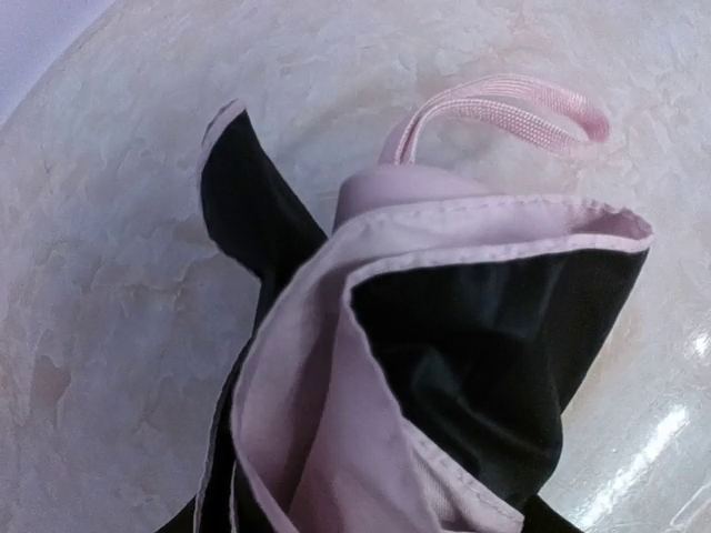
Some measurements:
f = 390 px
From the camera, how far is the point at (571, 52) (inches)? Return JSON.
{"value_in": 5.0}
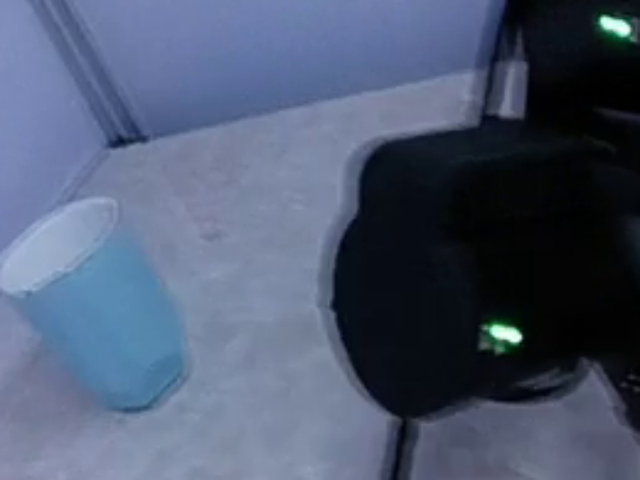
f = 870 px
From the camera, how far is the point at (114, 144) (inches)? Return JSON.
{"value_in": 37.6}
